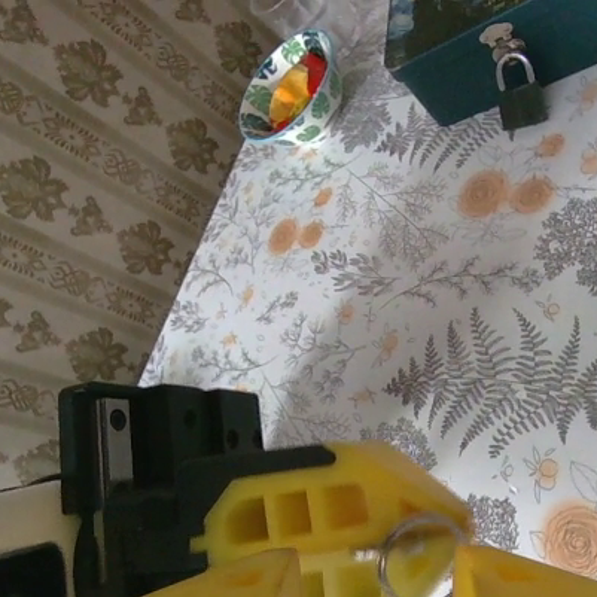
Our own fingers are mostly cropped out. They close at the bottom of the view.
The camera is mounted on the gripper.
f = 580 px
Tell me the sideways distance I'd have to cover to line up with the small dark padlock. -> 10.9 cm right
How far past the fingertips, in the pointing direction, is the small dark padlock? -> approx. 38.3 cm
